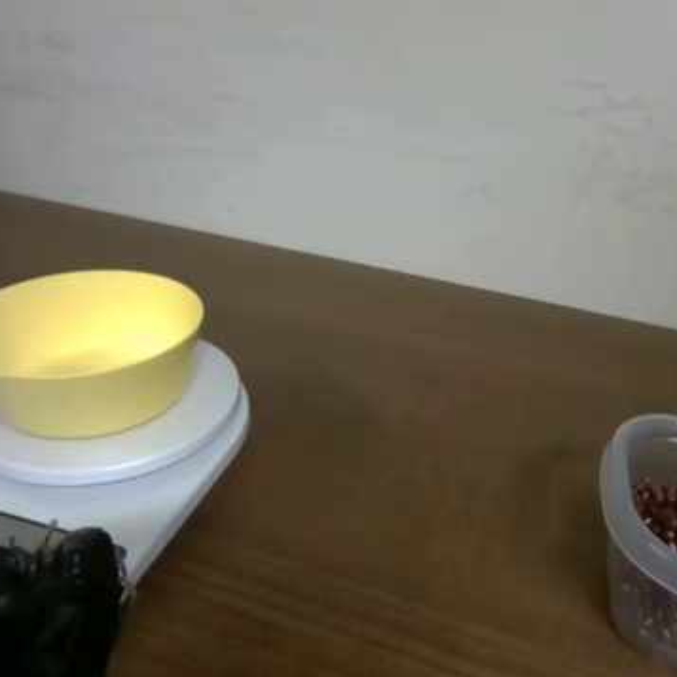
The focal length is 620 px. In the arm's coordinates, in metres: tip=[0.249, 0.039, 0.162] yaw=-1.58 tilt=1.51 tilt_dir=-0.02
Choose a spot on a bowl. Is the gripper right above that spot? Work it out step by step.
Bowl: at (73, 344)
Where the gripper would land: below the picture
Offset right in the picture ≈ -0.196 m
Offset up in the picture ≈ 0.255 m
Picture right, in the arm's axes = (cos(yaw), sin(yaw)) = (cos(-1.58), sin(-1.58)) = (-0.009, -1.000)
Picture up, in the arm's axes = (-sin(yaw), cos(yaw)) = (1.000, -0.009)
Move = offset right × picture right + offset up × picture up = -0.196 × (-0.009, -1.000) + 0.255 × (1.000, -0.009) = (0.257, 0.194) m
New position = tip + move = (0.249, 0.039) + (0.257, 0.194) = (0.506, 0.233) m
Distance to move = √(0.257² + 0.194²) = 0.322 m
Lined up (within 0.02 m)? 0.322 ≥ 0.02, so no
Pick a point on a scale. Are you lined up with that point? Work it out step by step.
Scale: at (124, 482)
Where the gripper would land: below the picture
Offset right in the picture ≈ -0.133 m
Offset up in the picture ≈ 0.168 m
Picture right, in the arm's axes = (cos(yaw), sin(yaw)) = (cos(-1.58), sin(-1.58)) = (-0.009, -1.000)
Picture up, in the arm's axes = (-sin(yaw), cos(yaw)) = (1.000, -0.009)
Move = offset right × picture right + offset up × picture up = -0.133 × (-0.009, -1.000) + 0.168 × (1.000, -0.009) = (0.169, 0.131) m
New position = tip + move = (0.249, 0.039) + (0.169, 0.131) = (0.418, 0.170) m
Distance to move = √(0.169² + 0.131²) = 0.214 m
Lined up (within 0.02 m)? 0.214 ≥ 0.02, so no
